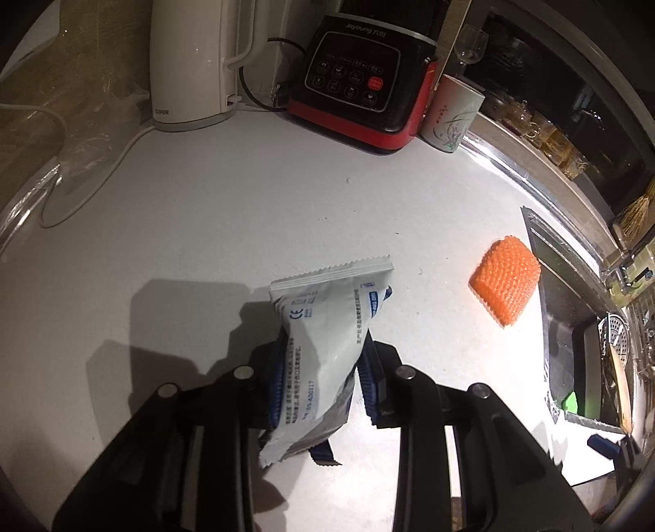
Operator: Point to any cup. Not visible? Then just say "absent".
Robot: (450, 114)
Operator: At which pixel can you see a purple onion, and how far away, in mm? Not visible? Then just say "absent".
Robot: absent
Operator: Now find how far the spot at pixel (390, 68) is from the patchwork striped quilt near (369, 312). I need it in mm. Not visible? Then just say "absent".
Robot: absent
